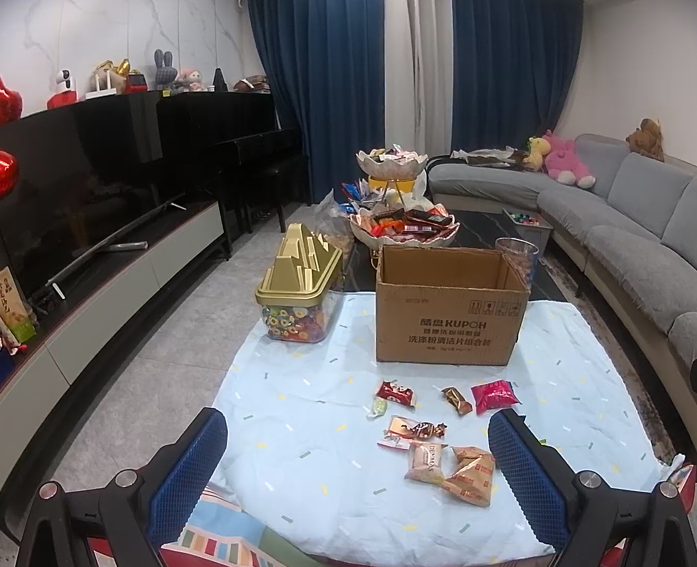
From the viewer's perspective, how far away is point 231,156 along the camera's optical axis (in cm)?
172.1

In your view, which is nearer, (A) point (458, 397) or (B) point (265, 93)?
(A) point (458, 397)

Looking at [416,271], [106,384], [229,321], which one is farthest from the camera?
[229,321]

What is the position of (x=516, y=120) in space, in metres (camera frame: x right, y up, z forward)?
(1.487, 1.523, 2.395)

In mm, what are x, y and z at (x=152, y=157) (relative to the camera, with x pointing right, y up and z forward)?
(-1128, 759, 1532)

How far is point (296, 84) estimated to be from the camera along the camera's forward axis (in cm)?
251.2

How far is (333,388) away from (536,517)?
450mm

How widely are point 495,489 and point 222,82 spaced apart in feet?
8.50

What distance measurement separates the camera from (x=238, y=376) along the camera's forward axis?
1.702 ft

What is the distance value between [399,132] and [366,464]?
2.72 m

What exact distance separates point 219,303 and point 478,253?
1.32 metres

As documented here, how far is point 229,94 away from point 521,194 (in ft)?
7.07

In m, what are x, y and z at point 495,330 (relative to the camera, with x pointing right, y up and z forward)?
(0.231, -0.069, 0.469)

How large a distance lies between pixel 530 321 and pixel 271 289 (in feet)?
1.73

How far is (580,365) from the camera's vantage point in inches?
18.95

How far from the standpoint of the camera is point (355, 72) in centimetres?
236.1

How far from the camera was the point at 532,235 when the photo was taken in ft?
5.76

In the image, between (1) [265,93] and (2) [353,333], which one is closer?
(2) [353,333]

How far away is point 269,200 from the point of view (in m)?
2.27

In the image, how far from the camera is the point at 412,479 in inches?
13.46

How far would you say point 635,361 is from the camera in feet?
3.12

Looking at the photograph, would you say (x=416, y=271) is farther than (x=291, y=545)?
Yes

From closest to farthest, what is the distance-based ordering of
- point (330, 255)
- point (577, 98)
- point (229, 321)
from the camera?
1. point (330, 255)
2. point (229, 321)
3. point (577, 98)
